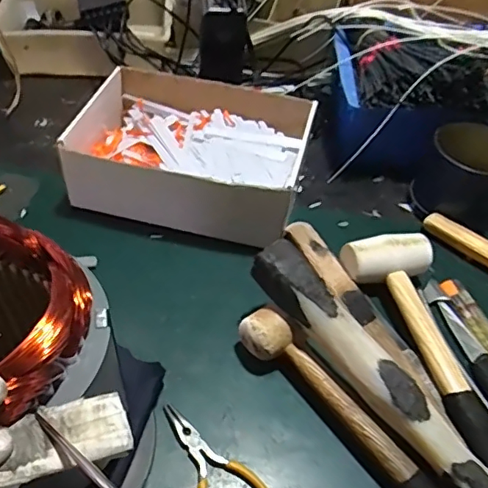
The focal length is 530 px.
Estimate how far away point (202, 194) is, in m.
0.55
